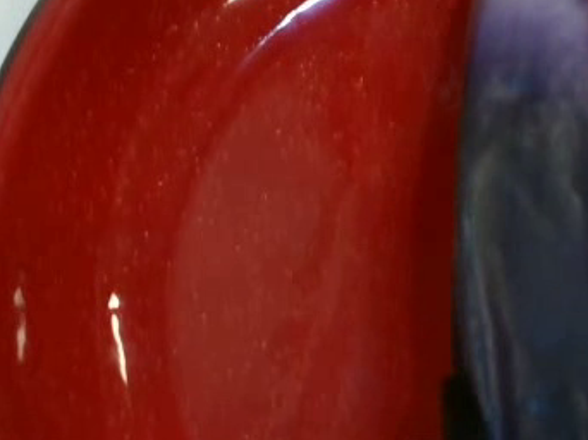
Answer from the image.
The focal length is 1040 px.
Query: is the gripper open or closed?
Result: you can't tell from this photo, because the jaws aren't clearly in view.
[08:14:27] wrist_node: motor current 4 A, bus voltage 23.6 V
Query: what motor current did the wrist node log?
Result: 4 A
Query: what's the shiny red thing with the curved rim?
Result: it looks like a glossy red dish, maybe a plate or a shallow bowl.
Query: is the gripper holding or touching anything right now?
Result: i can't tell for sure, since the view is too close and blurry to show what the gripper is touching.
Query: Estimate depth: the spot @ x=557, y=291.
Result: The z-distance from the camera to the spot @ x=557, y=291 is 17.2 cm.
